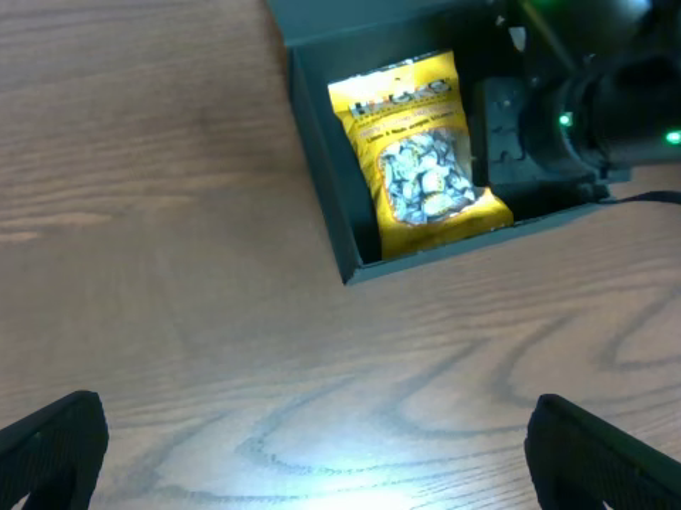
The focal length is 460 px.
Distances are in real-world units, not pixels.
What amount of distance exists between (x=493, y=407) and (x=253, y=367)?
0.657ft

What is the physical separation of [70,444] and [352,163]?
358 millimetres

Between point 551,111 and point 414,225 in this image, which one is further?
point 414,225

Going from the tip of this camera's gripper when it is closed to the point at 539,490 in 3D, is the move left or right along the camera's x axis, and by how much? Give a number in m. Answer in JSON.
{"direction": "right", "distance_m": 0.046}

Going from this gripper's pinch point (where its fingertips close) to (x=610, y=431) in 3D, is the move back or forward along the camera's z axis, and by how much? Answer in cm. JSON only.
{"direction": "back", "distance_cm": 1.8}

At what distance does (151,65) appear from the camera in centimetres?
41.7

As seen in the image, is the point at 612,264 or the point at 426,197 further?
the point at 612,264

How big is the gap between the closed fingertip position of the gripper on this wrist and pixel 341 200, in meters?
0.248

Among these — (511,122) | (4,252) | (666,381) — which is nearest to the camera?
(511,122)

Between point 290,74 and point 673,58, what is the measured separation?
27.5 cm

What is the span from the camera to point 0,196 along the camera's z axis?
38.3 cm

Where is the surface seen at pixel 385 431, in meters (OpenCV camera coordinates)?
(0.036, 0.143, 0.375)

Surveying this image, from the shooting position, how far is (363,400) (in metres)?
0.379

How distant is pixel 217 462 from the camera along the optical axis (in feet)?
1.179

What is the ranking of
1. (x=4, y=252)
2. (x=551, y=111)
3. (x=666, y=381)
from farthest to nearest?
(x=666, y=381)
(x=4, y=252)
(x=551, y=111)

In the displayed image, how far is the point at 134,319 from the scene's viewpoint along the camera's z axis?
14.74 inches

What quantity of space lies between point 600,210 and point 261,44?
0.346 m

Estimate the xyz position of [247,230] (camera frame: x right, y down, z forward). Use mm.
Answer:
(-81, -21, 396)

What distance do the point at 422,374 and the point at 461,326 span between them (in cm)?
5.3

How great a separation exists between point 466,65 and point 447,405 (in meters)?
0.301

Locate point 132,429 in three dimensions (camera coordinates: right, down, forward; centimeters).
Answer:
(-16.7, 14.1, 35.8)

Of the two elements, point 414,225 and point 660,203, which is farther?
point 660,203

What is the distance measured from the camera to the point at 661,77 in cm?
18.5

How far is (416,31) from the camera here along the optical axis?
376 millimetres

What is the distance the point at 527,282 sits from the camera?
1.338 ft

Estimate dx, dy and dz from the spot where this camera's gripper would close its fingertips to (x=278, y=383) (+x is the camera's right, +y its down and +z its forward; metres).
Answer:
(-0.044, 0.071, 0.281)

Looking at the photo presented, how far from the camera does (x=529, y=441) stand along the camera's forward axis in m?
0.098
